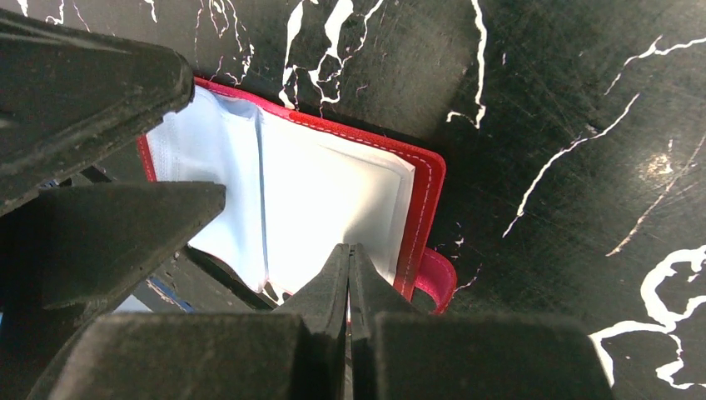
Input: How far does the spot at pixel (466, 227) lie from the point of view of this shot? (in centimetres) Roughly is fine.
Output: 13 cm
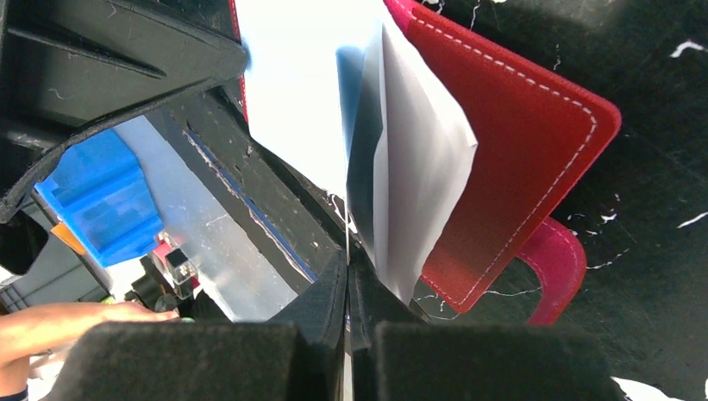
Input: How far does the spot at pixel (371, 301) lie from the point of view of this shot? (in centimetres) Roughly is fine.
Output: 9 cm
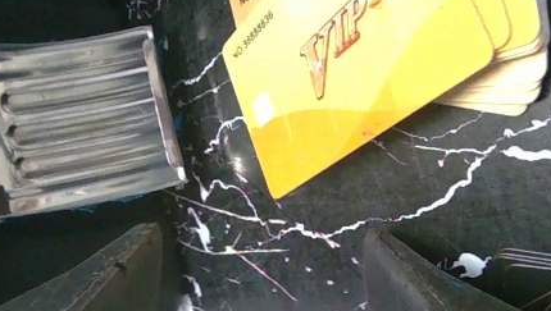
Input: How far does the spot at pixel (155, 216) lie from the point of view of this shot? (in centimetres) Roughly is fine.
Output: 25 cm
